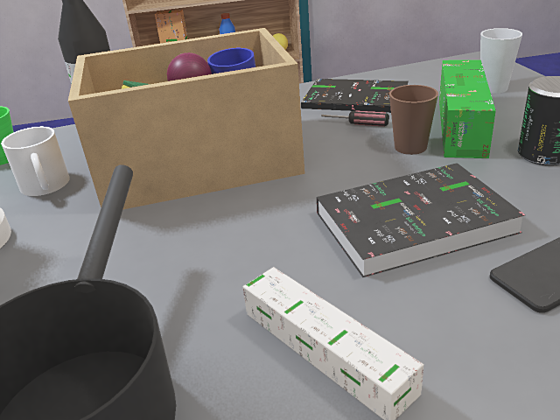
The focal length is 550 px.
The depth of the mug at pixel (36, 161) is 78.7 centimetres.
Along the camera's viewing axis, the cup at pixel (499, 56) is 98.2 centimetres out.
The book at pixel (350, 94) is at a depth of 104.4 centimetres.
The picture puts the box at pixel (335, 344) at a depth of 48.8 centimetres.
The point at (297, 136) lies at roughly 79.5 centimetres from the camera.
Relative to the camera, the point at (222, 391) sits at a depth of 50.5 centimetres.
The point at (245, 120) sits 76.2 centimetres from the camera.
